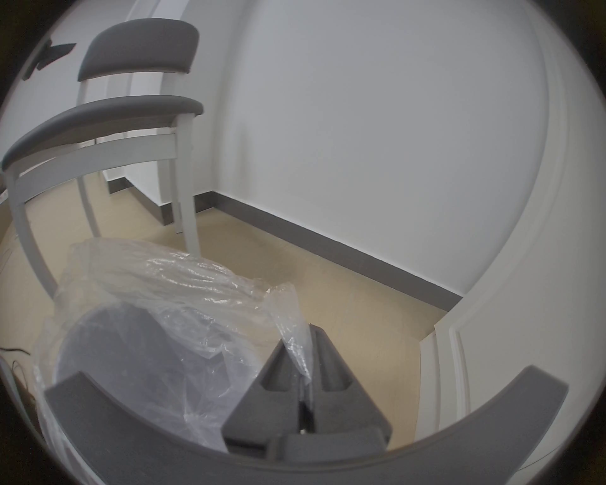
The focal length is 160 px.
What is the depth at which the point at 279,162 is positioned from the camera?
1.857ft

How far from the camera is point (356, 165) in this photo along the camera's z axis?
466 millimetres

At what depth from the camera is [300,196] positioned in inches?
23.35

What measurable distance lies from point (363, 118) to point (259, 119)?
0.381m

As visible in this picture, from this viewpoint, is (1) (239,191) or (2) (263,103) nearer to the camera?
(2) (263,103)

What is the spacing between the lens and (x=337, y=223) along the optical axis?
1.892 feet

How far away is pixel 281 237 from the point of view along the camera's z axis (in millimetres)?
702

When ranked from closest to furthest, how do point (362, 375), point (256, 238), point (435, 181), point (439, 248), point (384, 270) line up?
1. point (362, 375)
2. point (435, 181)
3. point (439, 248)
4. point (384, 270)
5. point (256, 238)

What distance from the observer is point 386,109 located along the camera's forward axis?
0.353 m

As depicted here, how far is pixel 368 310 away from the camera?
478 mm

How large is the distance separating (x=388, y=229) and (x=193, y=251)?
55.9cm

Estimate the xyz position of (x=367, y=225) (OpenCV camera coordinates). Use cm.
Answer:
(22.0, -6.0, 53.2)

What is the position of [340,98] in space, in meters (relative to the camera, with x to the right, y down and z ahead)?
(0.112, -0.441, 0.388)

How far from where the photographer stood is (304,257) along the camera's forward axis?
25.12 inches

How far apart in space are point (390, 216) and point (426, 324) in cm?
40.3

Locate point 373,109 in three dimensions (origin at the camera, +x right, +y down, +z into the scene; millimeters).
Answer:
(204, -388, 369)

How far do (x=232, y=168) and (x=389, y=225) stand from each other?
2.239ft

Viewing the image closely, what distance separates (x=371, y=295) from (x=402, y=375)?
11.04 inches

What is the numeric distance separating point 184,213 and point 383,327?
580 millimetres

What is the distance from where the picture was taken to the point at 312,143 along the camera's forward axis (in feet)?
1.605

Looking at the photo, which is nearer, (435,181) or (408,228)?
(435,181)

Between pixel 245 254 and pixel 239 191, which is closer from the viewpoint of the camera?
pixel 245 254

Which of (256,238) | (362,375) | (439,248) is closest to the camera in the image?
(362,375)
